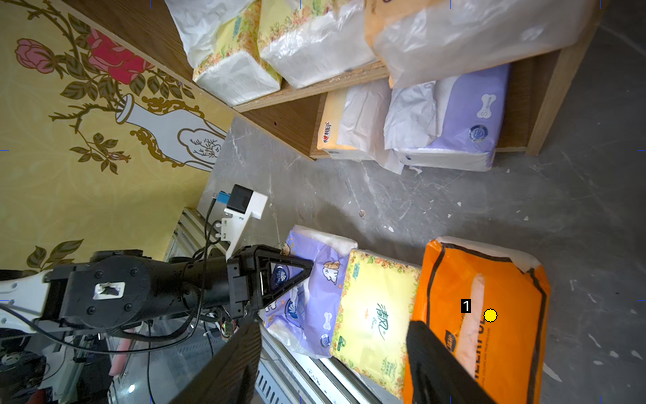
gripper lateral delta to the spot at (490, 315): 0.127 m right.
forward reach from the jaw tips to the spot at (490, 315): 0.064 m.
